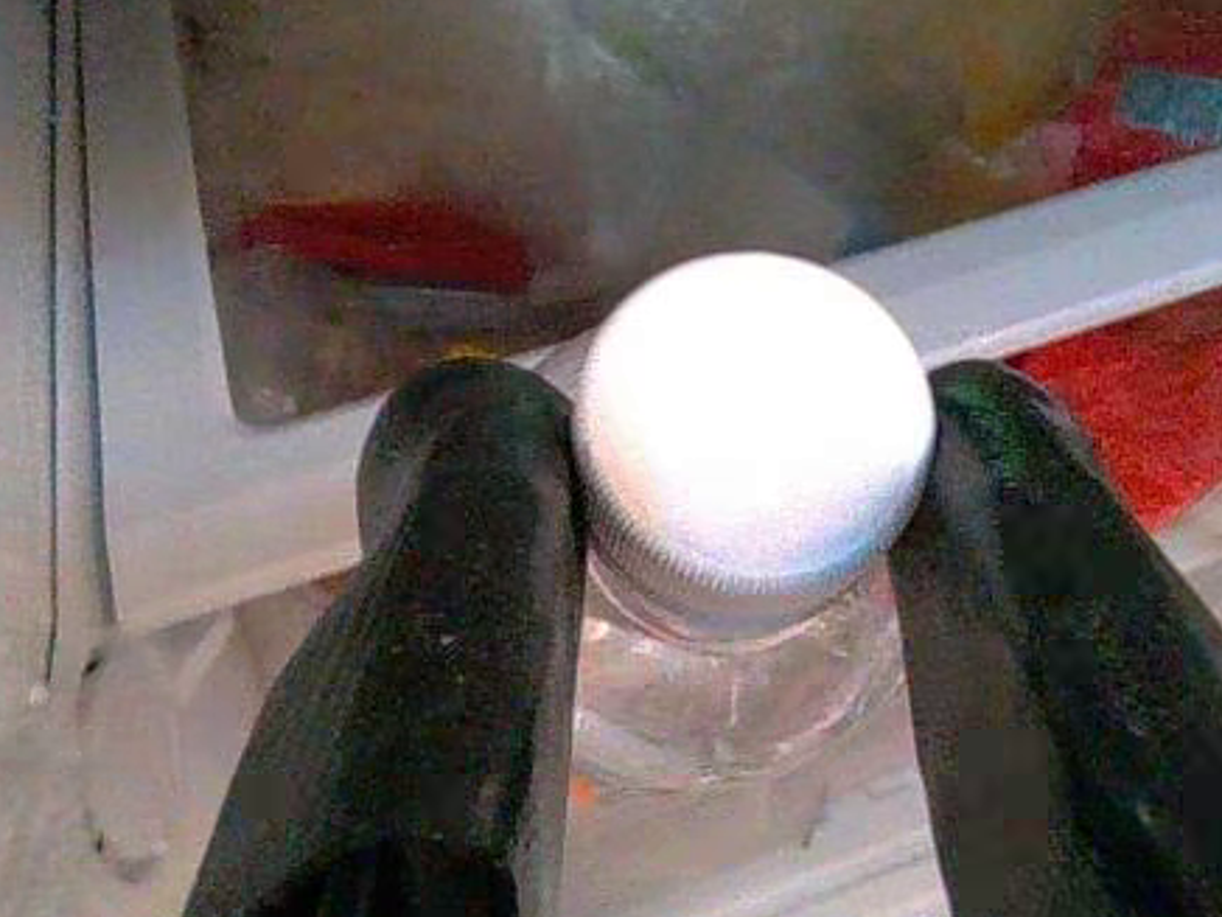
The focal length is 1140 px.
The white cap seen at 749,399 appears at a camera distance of 3.5 in.
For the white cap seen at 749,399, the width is 1.1 in.
